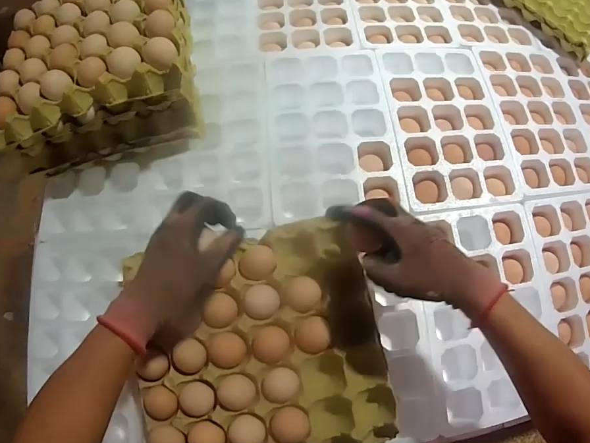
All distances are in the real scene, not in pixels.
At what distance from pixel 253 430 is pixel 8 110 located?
495 millimetres

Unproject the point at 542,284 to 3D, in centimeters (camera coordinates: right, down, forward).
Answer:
(34.1, 9.0, 47.9)

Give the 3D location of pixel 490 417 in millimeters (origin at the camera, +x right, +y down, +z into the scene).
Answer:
(252, 257, 436)

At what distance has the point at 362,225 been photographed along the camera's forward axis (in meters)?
0.387

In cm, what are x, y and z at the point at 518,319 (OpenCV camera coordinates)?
(19.5, 8.8, 30.9)

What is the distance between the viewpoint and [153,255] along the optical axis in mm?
356

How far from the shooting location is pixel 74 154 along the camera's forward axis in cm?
51.7

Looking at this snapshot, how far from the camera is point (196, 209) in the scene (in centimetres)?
37.5

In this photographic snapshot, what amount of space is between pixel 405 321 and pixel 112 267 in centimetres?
41.9

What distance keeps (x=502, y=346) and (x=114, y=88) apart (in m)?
0.501

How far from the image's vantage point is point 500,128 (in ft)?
1.847

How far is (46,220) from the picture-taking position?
0.546 metres

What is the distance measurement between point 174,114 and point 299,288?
29.6 cm

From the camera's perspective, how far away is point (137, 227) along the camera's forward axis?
0.559 metres

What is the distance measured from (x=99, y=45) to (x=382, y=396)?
546mm

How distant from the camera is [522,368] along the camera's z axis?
295 millimetres

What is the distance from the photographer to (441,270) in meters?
0.339
